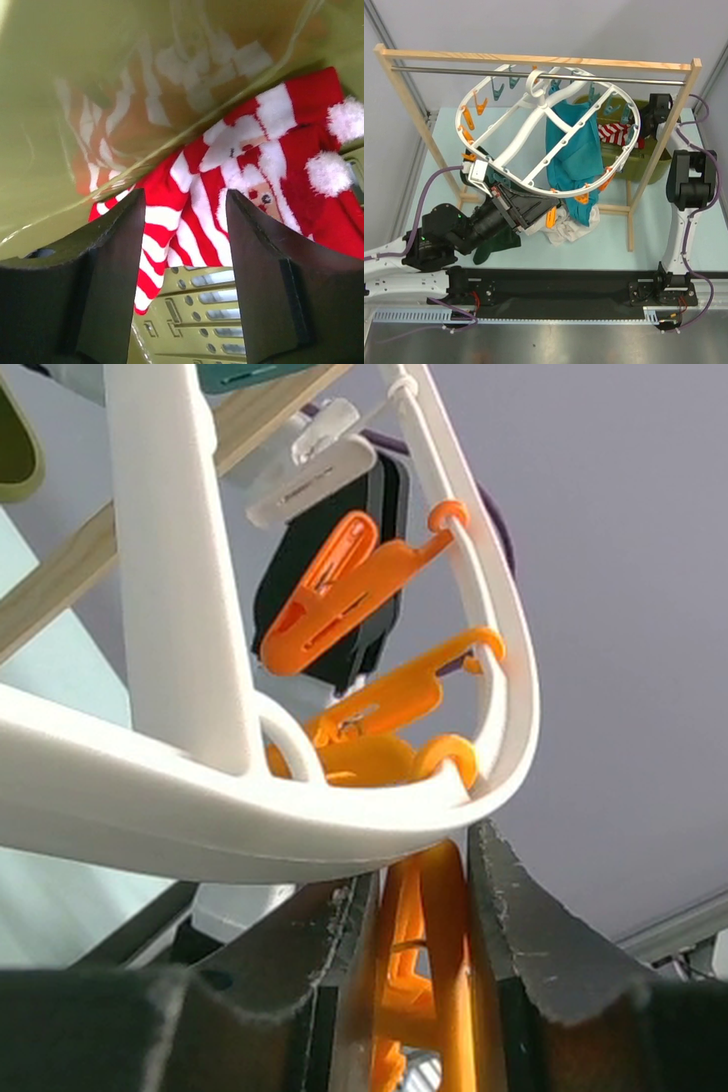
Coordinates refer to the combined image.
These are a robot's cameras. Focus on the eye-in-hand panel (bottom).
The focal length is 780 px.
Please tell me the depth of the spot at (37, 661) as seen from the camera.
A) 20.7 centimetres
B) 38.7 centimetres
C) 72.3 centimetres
C
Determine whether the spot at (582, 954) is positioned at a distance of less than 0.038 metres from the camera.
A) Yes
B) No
B
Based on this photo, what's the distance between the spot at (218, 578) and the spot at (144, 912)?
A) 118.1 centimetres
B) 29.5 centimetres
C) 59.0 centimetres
C
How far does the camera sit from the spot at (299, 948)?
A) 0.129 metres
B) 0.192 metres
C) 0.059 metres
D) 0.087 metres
D
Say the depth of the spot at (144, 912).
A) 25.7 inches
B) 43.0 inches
A
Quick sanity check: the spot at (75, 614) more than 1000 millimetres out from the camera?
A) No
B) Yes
A
